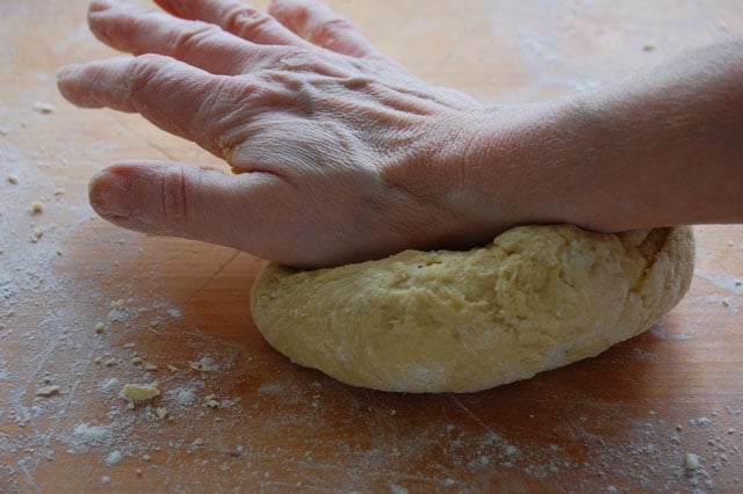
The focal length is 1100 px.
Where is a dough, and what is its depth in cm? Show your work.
Pixel: (474, 309)
Edges: (265, 336), (690, 277)
Size in the image = √((690 − 265)² + (336 − 277)²) = 429 px
Actual size ≈ 15.5 cm
Distance = focal length × actual size / size in the image = 1100 × 15.5 / 429 = 39.7 cm
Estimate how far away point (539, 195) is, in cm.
39.1
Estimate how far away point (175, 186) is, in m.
0.418
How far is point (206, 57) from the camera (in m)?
0.478
